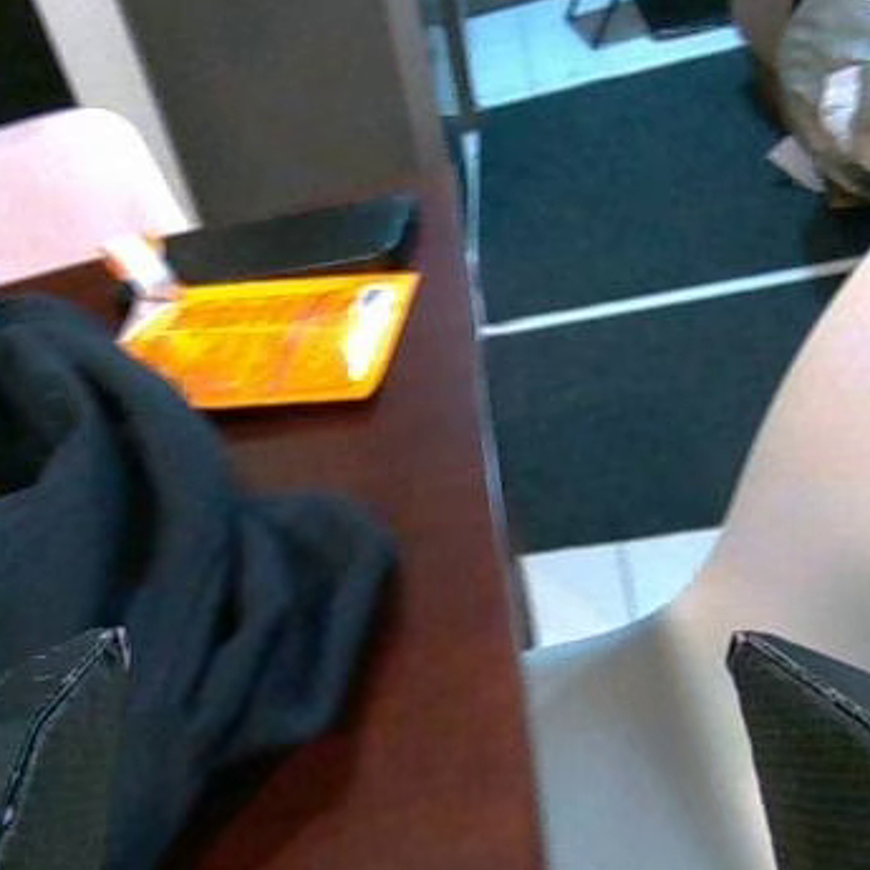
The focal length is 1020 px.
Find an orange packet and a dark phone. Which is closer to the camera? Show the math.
Orange packet: at (271, 336), depth ~ 49.3 cm
Dark phone: at (298, 238), depth ~ 58.0 cm
Compare the depths: 49.3 < 58.0
Closer: orange packet
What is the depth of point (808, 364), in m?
0.46
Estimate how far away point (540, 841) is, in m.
0.25
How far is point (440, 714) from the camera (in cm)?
28.5
